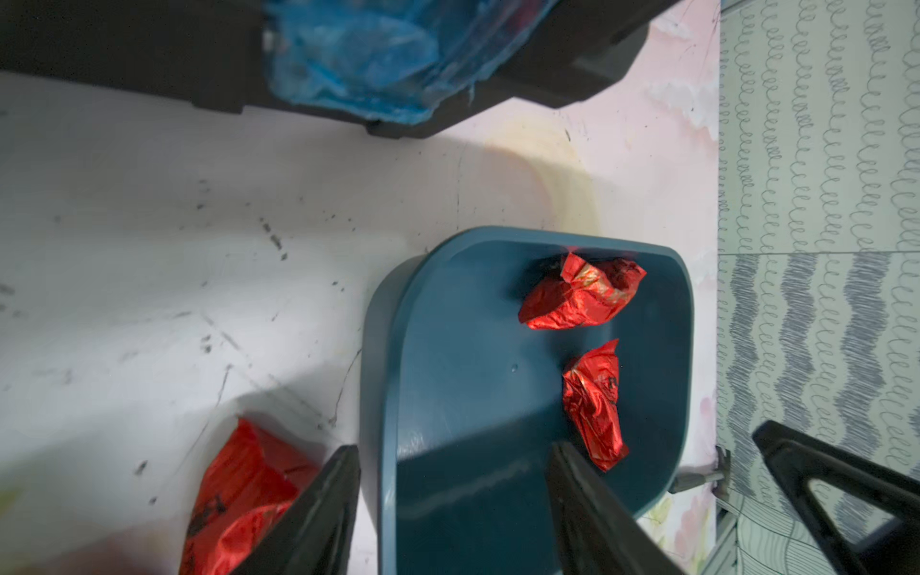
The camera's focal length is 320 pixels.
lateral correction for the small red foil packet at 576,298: right
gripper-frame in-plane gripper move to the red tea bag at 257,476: left 3 inches, down 1 inch
